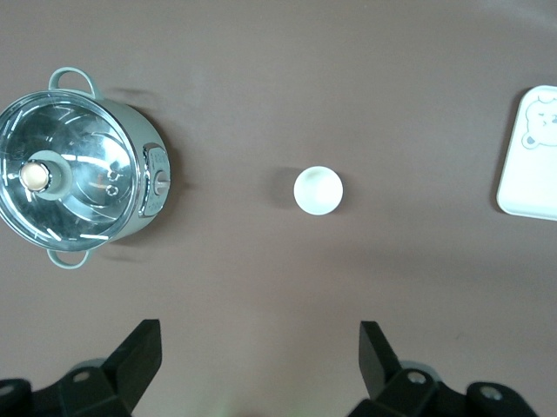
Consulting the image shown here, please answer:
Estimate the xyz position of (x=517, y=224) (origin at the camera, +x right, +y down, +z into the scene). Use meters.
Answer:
(0.430, 0.022, 0.608)

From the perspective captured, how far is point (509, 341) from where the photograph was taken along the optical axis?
64.5 cm

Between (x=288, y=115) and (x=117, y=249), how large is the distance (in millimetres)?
420

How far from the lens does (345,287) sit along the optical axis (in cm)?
64.6

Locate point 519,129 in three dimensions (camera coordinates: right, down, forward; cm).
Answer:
(41.1, -14.3, 57.7)

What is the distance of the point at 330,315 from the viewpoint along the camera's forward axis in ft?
2.156

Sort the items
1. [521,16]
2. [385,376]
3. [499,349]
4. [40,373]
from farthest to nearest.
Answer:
[40,373] → [499,349] → [521,16] → [385,376]

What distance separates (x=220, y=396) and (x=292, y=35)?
71.7 centimetres

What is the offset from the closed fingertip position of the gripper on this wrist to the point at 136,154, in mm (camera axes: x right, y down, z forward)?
(-203, -148, 331)

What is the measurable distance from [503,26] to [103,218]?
737mm

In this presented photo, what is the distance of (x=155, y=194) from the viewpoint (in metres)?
0.543

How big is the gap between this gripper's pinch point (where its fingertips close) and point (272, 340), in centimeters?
54.5

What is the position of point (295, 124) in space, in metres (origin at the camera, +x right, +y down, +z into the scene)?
(0.025, -0.156, 0.602)

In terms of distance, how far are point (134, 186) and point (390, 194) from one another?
0.432m

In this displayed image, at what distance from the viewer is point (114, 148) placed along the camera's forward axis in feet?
1.776

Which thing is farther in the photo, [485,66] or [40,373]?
[40,373]

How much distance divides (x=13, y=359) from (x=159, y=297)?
0.359 m

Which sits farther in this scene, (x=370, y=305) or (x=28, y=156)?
(x=370, y=305)

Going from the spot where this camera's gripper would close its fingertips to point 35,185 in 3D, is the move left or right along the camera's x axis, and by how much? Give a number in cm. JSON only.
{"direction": "left", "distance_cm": 32.1}

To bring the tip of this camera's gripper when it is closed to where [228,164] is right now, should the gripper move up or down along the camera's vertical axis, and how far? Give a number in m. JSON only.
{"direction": "up", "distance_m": 0.150}

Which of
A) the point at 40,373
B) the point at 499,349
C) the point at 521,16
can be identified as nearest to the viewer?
the point at 521,16

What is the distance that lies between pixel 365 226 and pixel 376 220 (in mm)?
22

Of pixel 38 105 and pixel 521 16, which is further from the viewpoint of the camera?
pixel 521 16

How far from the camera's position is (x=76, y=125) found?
20.76 inches

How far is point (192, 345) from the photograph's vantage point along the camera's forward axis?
0.685 metres

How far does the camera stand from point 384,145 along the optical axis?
599 millimetres

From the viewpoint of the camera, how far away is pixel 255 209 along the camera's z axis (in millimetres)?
631
